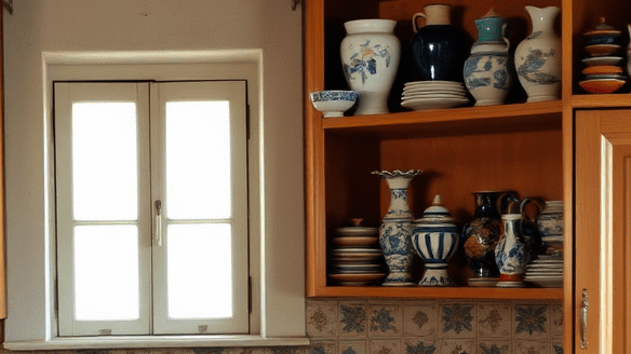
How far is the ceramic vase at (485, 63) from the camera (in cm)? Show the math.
Endpoints: (492, 9), (492, 105)
Physical size ≈ 25.0 cm
Size in the image = 105 - 9 = 96 px
Focal length ≈ 1400 px
Distance from the camera = focal length · physical size / size in the image = 1400 · 25.0 / 96 = 364.6 cm
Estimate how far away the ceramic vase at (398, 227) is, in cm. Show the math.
Endpoints: (395, 169), (395, 285)
Physical size ≈ 32.0 cm
Size in the image = 285 - 169 = 116 px
Distance from the camera = focal length · physical size / size in the image = 1400 · 32.0 / 116 = 386.2 cm
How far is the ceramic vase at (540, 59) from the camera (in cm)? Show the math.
Endpoints: (537, 7), (537, 101)
Physical size ≈ 23.8 cm
Size in the image = 101 - 7 = 94 px
Distance from the camera = focal length · physical size / size in the image = 1400 · 23.8 / 94 = 354.5 cm
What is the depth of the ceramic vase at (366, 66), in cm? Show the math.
Endpoints: (368, 18), (368, 115)
Physical size ≈ 26.3 cm
Size in the image = 115 - 18 = 97 px
Distance from the camera = focal length · physical size / size in the image = 1400 · 26.3 / 97 = 379.6 cm
